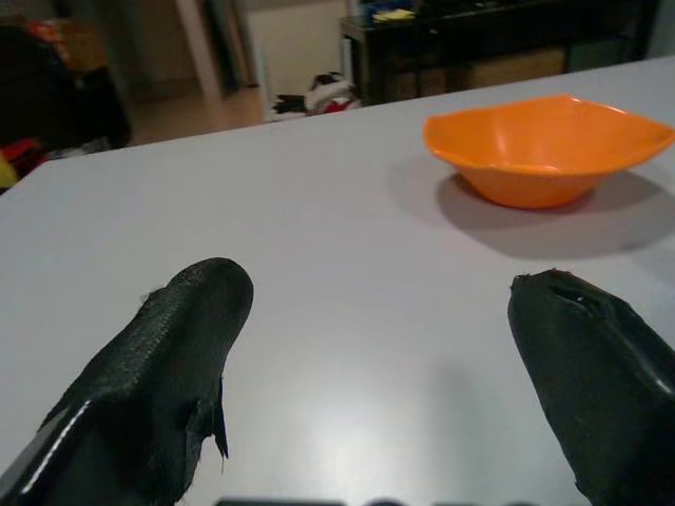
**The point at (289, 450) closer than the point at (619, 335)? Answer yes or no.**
No.

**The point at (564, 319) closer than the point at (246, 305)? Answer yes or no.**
Yes.

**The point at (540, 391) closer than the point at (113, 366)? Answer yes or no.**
No.

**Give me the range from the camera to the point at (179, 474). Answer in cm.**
Around 7.0 cm.

